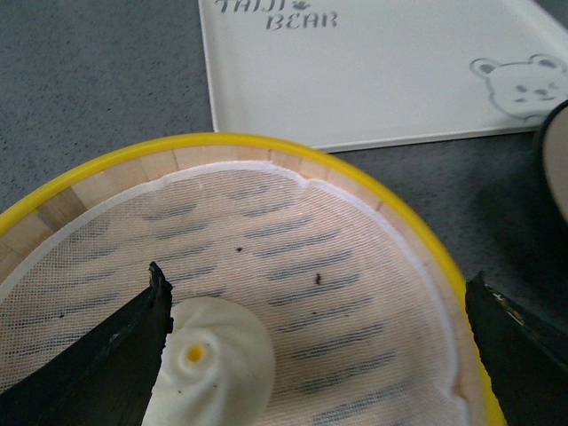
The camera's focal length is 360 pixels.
What's the depth to point [48, 30]? Tell me briefly.
Along the camera's viewing axis, point [48, 30] is 34.9 centimetres out.

What's the depth to point [327, 201]? Tell me briefly.
Along the camera's viewing axis, point [327, 201] is 19.5 centimetres out.

What's the depth to point [459, 22]? Tell me briefly.
Along the camera's viewing axis, point [459, 22] is 39.9 centimetres out.

What's the depth to point [215, 322]? Tell me briefly.
Along the camera's viewing axis, point [215, 322] is 13.9 centimetres out.

What's the depth to point [350, 332]? Tell me briefly.
Along the camera's viewing axis, point [350, 332] is 16.9 centimetres out.

What's the depth to point [75, 77]? Tell me briefly.
Along the camera's viewing axis, point [75, 77] is 30.7 centimetres out.

From where this photo was taken, how far away is point [318, 310]? Tell me briefly.
Point [318, 310] appears at a camera distance of 17.4 centimetres.

